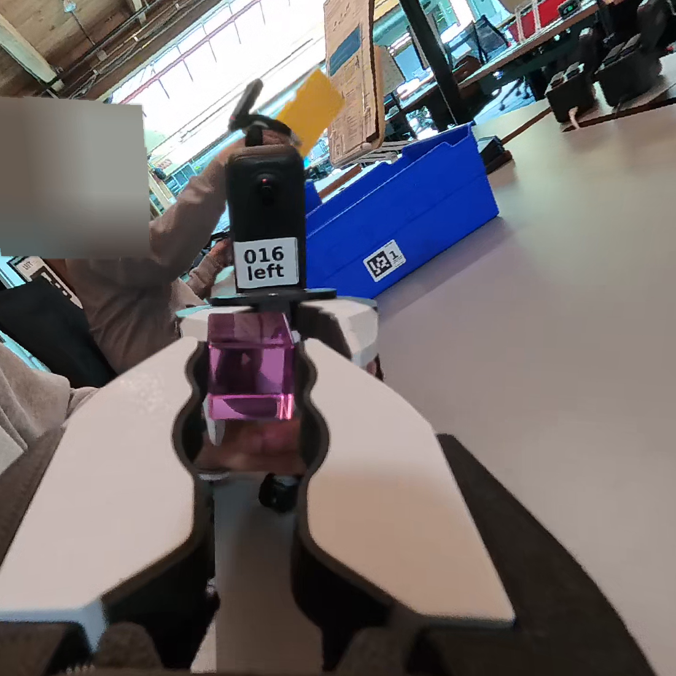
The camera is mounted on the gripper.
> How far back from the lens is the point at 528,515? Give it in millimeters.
around 84 mm
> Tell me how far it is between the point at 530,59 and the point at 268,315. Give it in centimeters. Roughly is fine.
around 313 cm
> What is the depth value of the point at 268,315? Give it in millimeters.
around 150 mm
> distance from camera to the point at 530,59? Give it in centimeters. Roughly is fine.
around 280 cm
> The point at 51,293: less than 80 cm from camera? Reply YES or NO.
NO
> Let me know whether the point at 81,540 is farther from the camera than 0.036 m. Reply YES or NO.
YES
